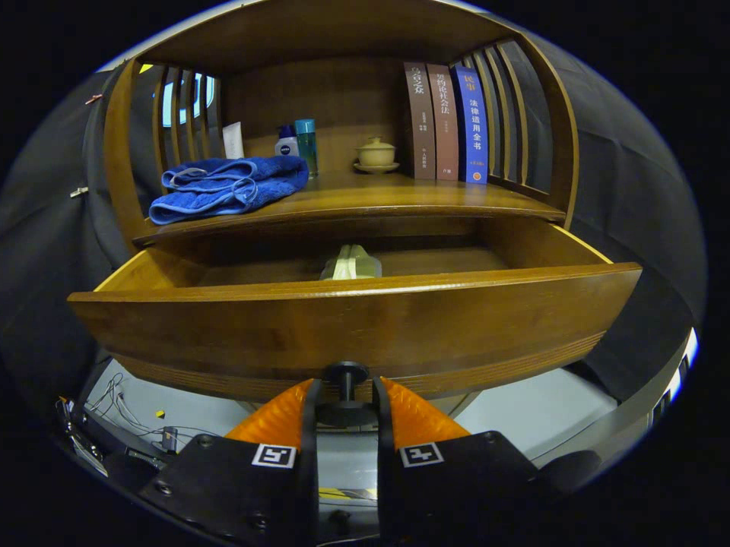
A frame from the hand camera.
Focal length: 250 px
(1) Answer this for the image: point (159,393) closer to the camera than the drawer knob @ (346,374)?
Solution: No.
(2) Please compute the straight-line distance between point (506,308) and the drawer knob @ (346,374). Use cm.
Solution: Best guess: 10 cm.
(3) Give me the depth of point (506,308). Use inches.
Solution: Looks like 5 in.
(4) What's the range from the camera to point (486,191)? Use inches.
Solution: Point (486,191) sits about 12 in away.
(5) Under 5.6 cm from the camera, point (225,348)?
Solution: No.
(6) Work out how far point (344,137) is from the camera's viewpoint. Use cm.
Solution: The depth is 47 cm.
